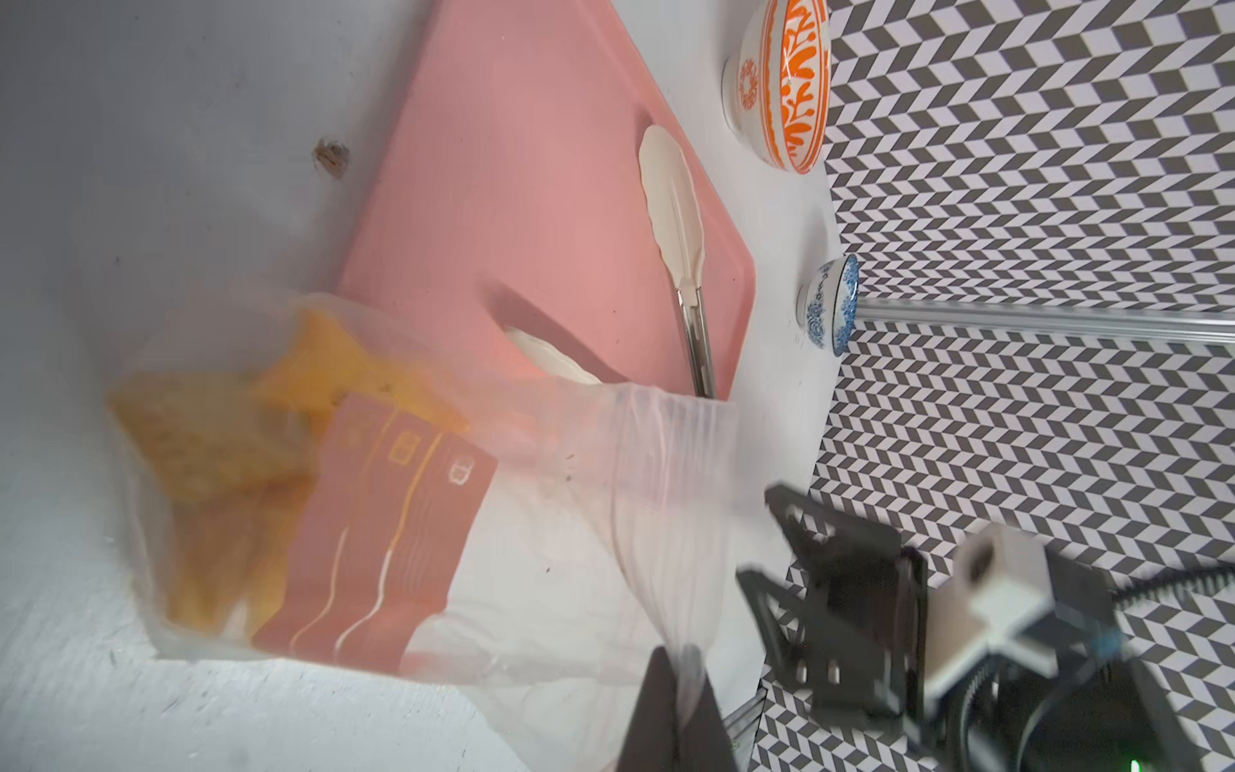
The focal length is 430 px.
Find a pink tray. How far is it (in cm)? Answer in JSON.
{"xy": [503, 231], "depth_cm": 20.8}
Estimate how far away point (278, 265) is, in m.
0.142
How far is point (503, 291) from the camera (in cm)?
21.3
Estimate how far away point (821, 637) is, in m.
0.218
